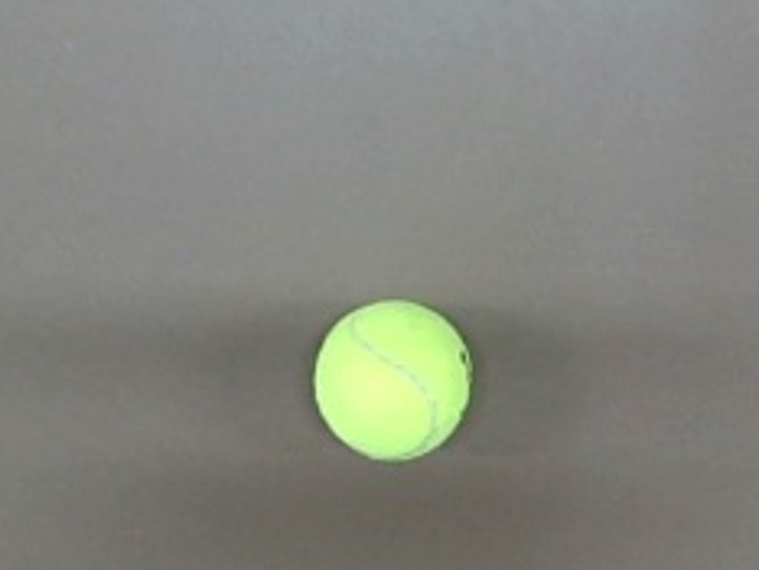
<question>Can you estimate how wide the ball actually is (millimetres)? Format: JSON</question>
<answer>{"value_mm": 63}</answer>
